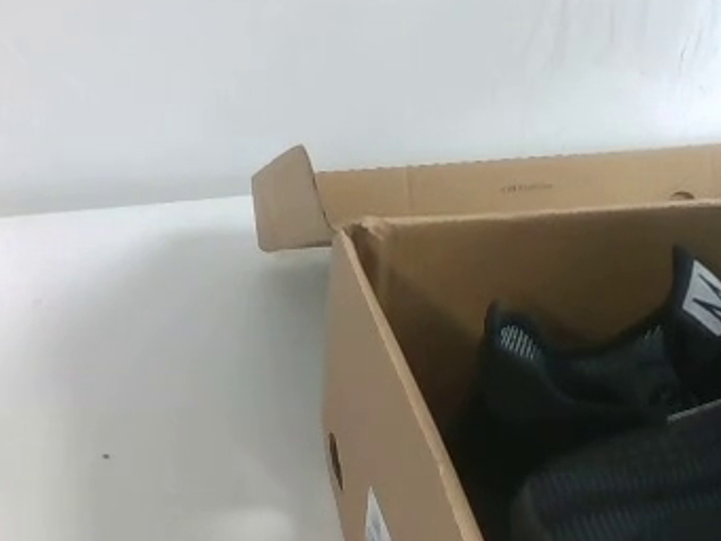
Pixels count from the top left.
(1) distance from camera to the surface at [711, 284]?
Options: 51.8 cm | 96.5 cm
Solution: 51.8 cm
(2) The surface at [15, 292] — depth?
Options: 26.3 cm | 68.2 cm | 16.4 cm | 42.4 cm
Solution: 68.2 cm
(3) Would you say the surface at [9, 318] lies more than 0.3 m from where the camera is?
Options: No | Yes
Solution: Yes
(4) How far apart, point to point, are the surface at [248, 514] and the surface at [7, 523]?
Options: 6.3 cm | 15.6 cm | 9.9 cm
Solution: 9.9 cm
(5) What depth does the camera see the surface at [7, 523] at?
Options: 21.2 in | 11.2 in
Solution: 21.2 in
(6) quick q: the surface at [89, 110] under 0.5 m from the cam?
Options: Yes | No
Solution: No
